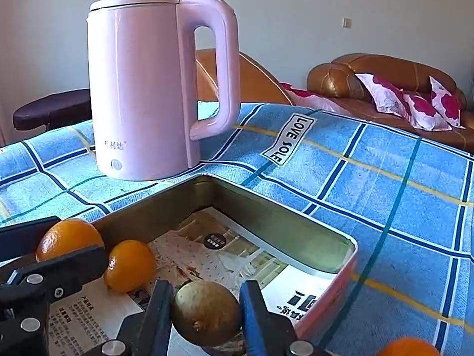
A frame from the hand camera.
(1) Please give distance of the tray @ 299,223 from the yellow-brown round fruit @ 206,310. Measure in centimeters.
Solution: approximately 13.4 cm
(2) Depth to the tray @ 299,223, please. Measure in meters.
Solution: approximately 0.214 m
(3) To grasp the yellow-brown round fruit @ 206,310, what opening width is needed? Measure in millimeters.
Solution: approximately 25 mm
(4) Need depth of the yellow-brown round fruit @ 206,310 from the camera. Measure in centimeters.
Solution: approximately 10.1 cm
